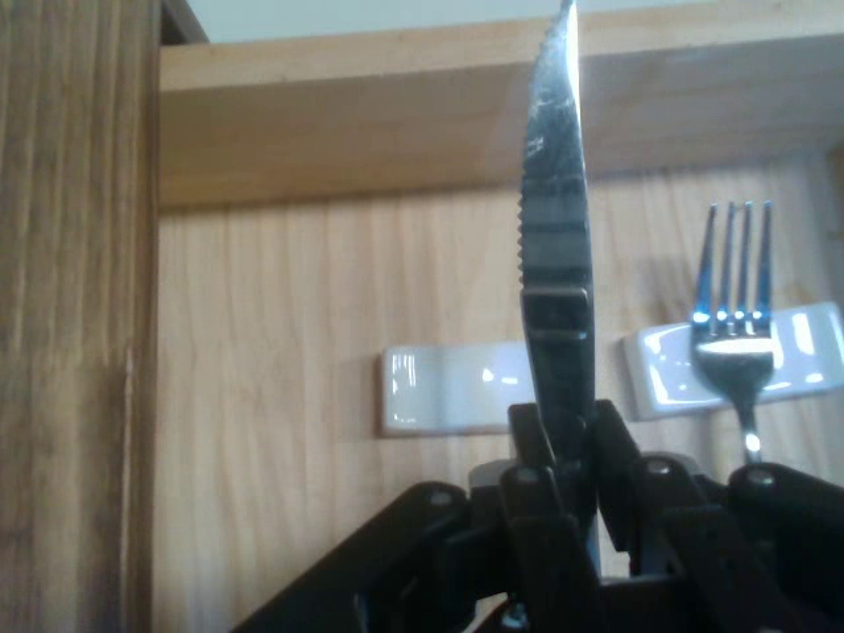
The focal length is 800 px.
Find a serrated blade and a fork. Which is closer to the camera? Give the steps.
Serrated blade: pixel (555, 253), depth ~ 16.3 cm
Fork: pixel (731, 343), depth ~ 27.9 cm
Compare the depths: 16.3 < 27.9
Closer: serrated blade
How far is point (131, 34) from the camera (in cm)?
22.7
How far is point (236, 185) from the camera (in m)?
0.303
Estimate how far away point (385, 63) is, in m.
0.240
